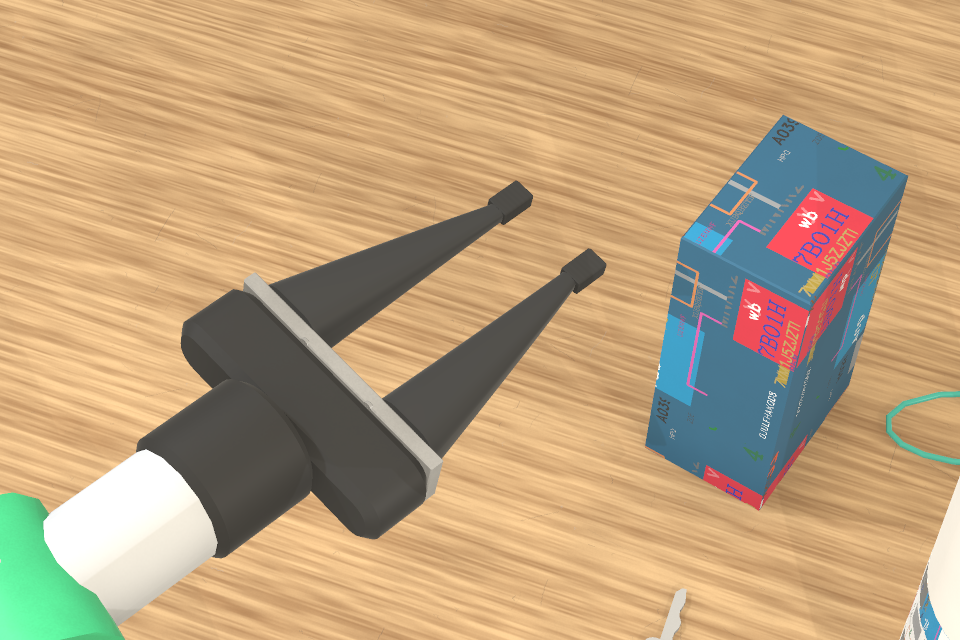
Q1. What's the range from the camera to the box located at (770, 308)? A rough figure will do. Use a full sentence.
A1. In camera coordinates, the box located at (770, 308) has a depth of 0.95m.

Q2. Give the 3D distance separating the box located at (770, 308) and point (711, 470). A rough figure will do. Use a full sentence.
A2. The segment joining the box located at (770, 308) and point (711, 470) has a length of 0.13m.

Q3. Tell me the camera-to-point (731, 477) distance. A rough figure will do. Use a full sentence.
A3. Seen from the camera, point (731, 477) lies at a depth of 1.05m.

